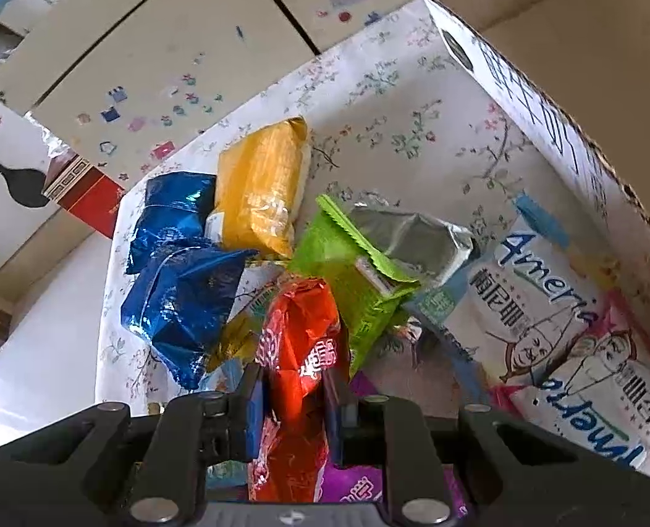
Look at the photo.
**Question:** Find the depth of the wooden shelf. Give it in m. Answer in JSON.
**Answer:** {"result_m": null}

**Question:** What distance separates the shiny red-orange snack packet from the camera? Give it in m. Answer in JSON.
**Answer:** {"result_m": 0.119}

**Question:** what's the real distance pixel (123, 395) to pixel (587, 437)
Give it in m. Answer in JSON.
**Answer:** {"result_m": 0.305}

**Question:** Compare the depth of pixel (38, 209) and pixel (408, 294); which is closer to the camera? Answer in JSON.
**Answer:** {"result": "pixel (408, 294)"}

